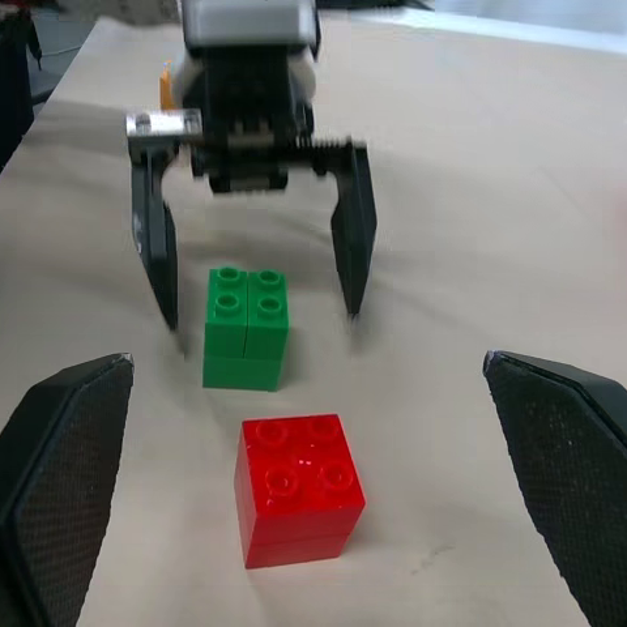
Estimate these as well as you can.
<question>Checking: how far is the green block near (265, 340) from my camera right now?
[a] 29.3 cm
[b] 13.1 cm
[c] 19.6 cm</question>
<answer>[c]</answer>
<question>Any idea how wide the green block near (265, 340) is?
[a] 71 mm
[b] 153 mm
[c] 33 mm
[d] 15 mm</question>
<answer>[d]</answer>
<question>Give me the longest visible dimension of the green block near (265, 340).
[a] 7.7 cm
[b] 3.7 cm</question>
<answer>[b]</answer>
